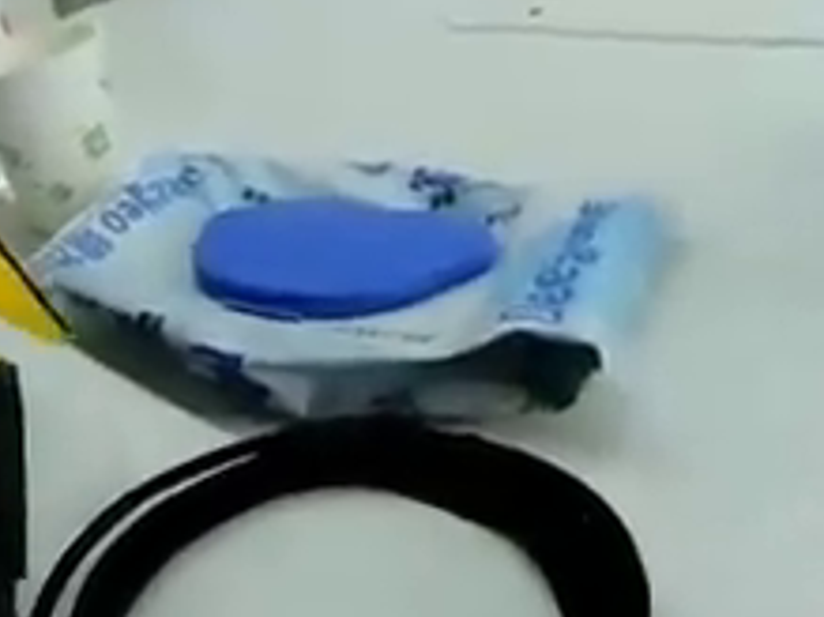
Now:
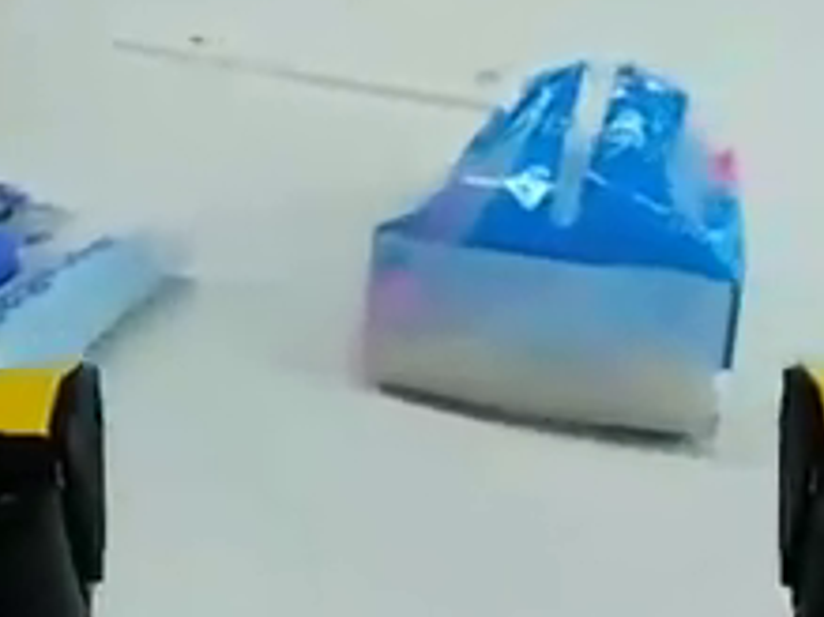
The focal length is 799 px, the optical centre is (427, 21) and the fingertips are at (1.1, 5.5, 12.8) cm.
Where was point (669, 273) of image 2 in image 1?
out of view
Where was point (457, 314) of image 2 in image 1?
out of view
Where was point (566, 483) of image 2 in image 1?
out of view
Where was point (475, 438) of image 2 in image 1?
out of view
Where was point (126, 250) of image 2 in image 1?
[633, 211]
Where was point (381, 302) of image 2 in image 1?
out of view
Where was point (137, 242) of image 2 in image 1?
[638, 203]
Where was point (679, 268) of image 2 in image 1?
out of view
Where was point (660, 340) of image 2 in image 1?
out of view
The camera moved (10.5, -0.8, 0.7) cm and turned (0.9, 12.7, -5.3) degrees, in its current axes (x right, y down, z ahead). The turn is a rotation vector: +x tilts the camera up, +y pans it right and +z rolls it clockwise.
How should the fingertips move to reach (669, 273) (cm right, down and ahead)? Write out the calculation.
Match in image 1: out of view, so can't triangulate
Depth ≈ 18.0 cm
Right of the camera ≈ 5.8 cm
Down from the camera ≈ 6.1 cm
From the fingertips = (right, down, depth) − fingertips = (5.8, 6.1, 18.0) − (1.1, 5.5, 12.8) = (4.7, 0.6, 5.2) cm
Is that point where the fingertips would close? no
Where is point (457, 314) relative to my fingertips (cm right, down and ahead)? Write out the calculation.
Match in image 1: out of view, so can't triangulate
Depth ≈ 19.9 cm
Right of the camera ≈ 0.8 cm
Down from the camera ≈ 7.6 cm
From the fingertips = (right, down, depth) − fingertips = (0.8, 7.6, 19.9) − (1.1, 5.5, 12.8) = (-0.3, 2.1, 7.1) cm
Is that point where the fingertips would close? no
